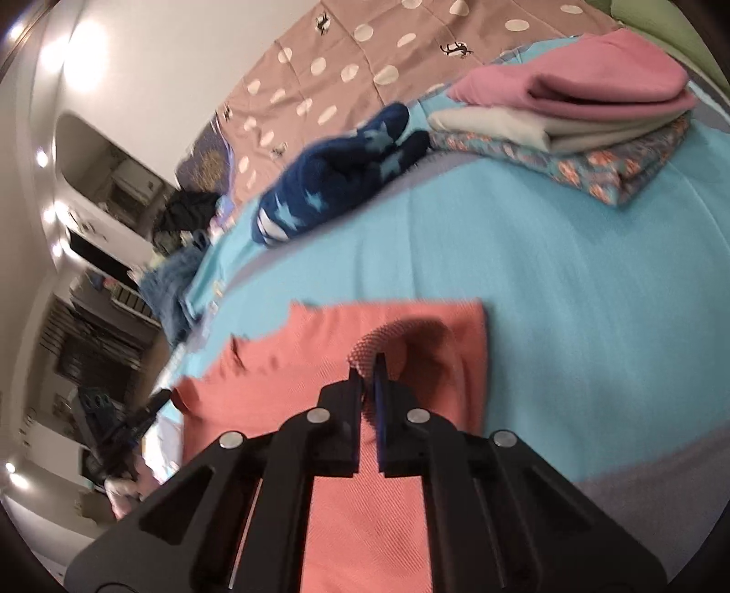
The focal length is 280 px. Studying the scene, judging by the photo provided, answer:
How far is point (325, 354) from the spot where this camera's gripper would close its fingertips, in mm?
90

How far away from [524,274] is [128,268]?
4.243m

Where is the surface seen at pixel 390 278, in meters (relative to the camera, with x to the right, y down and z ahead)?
(0.019, -0.008, 0.216)

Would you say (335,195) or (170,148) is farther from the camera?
(170,148)

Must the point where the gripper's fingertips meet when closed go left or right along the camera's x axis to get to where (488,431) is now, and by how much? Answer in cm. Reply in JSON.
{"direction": "right", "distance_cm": 6.1}

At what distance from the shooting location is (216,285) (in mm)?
819

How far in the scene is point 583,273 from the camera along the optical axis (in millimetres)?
121

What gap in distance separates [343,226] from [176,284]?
883 millimetres

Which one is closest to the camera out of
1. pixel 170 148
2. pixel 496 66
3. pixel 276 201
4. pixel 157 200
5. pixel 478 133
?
pixel 496 66

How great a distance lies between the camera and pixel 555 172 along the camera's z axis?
0.473ft

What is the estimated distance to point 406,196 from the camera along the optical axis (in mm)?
257

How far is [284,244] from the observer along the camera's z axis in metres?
0.480

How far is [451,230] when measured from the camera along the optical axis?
19.9 cm

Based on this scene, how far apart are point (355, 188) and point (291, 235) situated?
0.171 m

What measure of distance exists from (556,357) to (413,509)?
4.30 inches

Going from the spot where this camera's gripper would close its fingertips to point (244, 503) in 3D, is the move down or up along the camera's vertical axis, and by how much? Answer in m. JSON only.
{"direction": "down", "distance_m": 0.020}

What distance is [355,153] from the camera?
0.295m

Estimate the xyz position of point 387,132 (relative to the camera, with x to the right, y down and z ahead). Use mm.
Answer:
(27, -198, 318)

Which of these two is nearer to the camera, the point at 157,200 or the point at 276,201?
the point at 276,201

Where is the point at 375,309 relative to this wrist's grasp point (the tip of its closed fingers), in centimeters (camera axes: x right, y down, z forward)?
(0.6, -2.2, 7.1)

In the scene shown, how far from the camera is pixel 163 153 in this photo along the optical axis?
1300 millimetres

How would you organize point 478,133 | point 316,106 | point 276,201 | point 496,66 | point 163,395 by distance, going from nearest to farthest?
point 496,66
point 478,133
point 163,395
point 276,201
point 316,106

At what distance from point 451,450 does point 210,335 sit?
19.09 inches

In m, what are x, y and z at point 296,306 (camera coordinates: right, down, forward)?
(-0.067, 0.017, 0.266)

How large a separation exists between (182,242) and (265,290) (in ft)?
3.605

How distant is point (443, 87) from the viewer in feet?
1.559

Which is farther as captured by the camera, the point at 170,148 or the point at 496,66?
the point at 170,148
